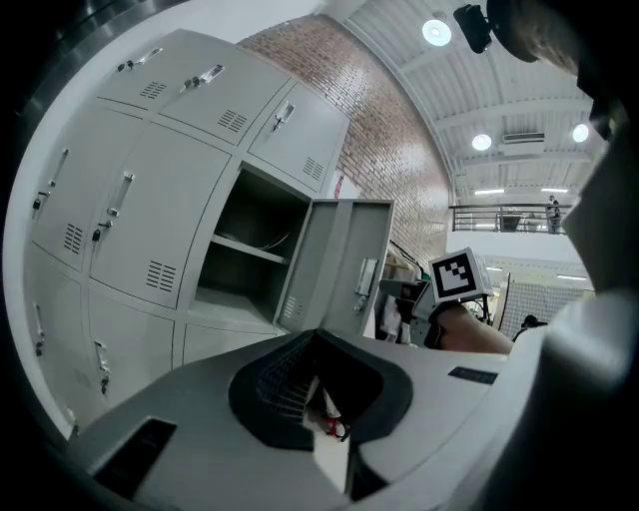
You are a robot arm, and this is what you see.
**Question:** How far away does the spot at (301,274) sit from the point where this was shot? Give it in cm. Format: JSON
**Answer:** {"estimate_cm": 44}

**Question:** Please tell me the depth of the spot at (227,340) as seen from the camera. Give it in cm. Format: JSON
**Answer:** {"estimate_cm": 34}

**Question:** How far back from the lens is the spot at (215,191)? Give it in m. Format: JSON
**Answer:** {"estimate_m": 0.31}

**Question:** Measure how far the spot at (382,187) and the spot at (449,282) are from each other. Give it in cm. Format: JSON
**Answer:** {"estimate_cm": 156}

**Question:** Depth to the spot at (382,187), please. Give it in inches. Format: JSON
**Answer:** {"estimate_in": 57}

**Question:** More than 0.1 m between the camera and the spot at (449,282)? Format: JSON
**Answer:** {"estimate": true}

